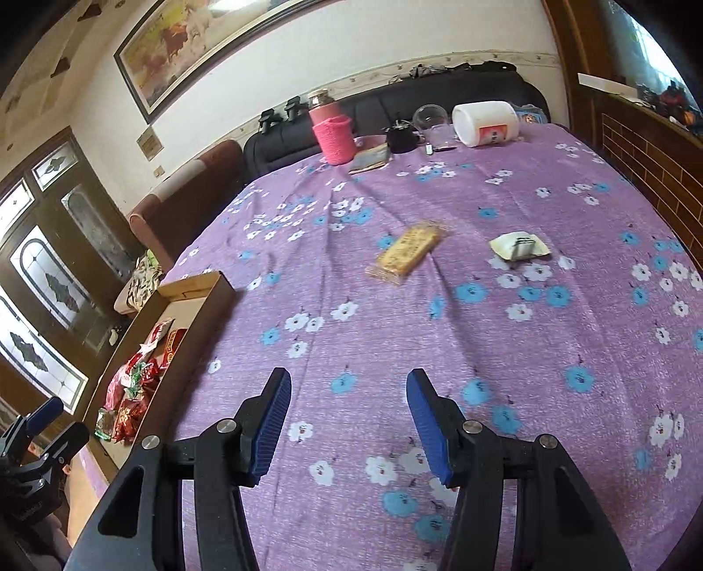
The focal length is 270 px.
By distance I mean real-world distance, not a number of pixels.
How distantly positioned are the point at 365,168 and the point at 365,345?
391 millimetres

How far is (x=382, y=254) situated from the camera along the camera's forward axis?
0.885 ft

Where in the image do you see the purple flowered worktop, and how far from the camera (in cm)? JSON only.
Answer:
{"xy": [549, 360], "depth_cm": 14.6}

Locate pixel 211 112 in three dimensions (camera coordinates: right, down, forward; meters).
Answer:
(-1.023, -1.439, 1.462)

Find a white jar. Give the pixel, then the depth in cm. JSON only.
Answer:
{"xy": [486, 123], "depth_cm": 34.3}

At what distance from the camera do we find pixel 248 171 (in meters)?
1.56

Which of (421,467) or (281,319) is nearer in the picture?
(421,467)

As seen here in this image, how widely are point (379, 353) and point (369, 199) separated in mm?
233

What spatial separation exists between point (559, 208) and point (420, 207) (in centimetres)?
17.8

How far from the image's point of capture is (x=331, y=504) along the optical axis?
13.8cm

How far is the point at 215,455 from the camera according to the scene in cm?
6.1

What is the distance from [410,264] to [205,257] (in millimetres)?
410

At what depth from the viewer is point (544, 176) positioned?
271 mm

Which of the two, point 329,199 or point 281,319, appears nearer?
point 281,319

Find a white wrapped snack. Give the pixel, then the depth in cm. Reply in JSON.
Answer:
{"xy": [519, 246], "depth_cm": 20.2}

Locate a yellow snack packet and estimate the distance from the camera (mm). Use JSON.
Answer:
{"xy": [407, 253], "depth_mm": 259}

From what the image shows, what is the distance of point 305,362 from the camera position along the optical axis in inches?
8.99

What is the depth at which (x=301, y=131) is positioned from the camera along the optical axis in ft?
4.35

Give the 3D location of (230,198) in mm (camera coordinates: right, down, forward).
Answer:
(-789, -704, 1603)

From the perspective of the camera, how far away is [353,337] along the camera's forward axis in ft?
0.74

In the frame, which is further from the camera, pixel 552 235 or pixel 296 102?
pixel 296 102

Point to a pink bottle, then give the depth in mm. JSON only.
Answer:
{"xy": [332, 132], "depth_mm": 500}
